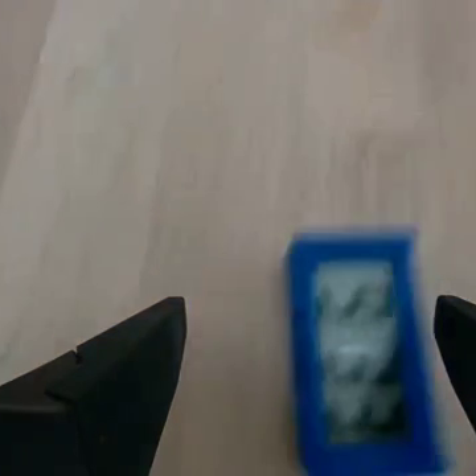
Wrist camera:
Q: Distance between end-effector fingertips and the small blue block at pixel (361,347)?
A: About 2.1 centimeters.
